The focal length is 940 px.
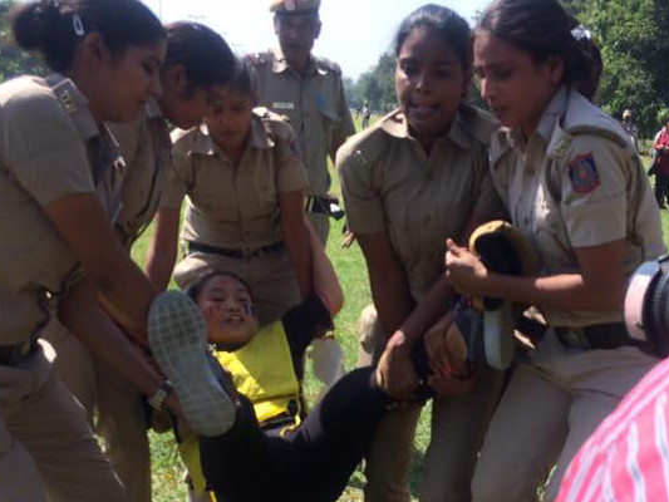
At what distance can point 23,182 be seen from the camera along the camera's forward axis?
2.18 metres

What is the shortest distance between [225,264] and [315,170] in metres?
1.90

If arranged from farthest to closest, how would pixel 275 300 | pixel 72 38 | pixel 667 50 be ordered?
1. pixel 667 50
2. pixel 275 300
3. pixel 72 38

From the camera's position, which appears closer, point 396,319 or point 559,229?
point 559,229

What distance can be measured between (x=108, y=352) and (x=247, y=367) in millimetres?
656

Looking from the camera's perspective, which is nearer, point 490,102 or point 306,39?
point 490,102

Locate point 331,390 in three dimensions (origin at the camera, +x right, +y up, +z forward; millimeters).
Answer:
(-8, -455, 3061)

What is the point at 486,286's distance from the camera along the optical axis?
2653mm

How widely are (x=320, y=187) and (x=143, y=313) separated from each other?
332cm

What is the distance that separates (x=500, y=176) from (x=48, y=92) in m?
1.40

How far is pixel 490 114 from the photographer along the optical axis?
307 centimetres

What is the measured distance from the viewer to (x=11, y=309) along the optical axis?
234 centimetres

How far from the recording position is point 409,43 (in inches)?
115

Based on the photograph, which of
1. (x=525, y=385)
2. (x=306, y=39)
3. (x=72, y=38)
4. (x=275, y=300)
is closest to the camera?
(x=72, y=38)

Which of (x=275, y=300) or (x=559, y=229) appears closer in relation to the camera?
(x=559, y=229)

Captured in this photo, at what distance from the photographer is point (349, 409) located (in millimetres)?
3007

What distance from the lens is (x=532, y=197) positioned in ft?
8.84

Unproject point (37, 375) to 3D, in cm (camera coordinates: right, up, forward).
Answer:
(-81, -34, 257)

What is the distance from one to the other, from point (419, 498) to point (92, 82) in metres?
1.64

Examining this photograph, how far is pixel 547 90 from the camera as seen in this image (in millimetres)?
2670

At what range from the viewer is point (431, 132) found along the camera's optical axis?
3052mm

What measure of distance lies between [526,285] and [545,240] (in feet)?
0.51

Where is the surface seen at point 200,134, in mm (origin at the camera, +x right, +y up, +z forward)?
(-525, 454, 3689)
